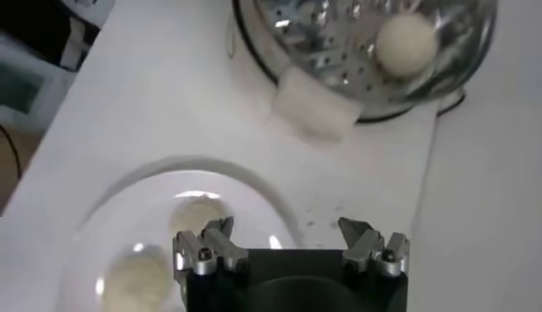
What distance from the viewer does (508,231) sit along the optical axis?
20.01 inches

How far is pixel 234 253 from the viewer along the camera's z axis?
151mm

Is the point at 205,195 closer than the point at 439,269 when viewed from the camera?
Yes

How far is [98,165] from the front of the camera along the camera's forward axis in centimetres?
37.8

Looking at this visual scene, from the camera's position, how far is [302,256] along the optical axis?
6.19 inches

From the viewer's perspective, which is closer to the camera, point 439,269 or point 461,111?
point 439,269

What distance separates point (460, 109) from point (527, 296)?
352mm

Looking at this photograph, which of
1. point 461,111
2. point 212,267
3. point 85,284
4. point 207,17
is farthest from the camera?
point 461,111

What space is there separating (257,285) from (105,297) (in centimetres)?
32.6

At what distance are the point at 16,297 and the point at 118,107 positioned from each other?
26.4 centimetres

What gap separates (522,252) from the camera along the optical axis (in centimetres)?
50.7

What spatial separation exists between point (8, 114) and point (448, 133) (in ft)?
3.701

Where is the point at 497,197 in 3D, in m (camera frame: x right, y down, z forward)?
(0.419, 0.076, 0.515)

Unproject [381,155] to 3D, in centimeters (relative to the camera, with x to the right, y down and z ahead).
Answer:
(18.4, -0.3, 47.4)

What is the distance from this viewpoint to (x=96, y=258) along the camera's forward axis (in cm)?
35.3

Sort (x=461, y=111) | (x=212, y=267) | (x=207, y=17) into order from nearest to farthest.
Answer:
(x=212, y=267) < (x=207, y=17) < (x=461, y=111)

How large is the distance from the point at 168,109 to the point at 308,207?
0.845 ft

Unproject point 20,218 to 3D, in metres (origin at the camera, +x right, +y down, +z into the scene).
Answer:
(-0.322, 0.077, 0.349)

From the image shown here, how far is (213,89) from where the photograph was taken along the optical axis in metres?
0.428

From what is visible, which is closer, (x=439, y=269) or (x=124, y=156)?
(x=124, y=156)

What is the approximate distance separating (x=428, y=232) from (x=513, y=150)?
259 millimetres

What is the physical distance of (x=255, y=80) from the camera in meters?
0.445

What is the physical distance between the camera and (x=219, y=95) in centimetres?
42.8
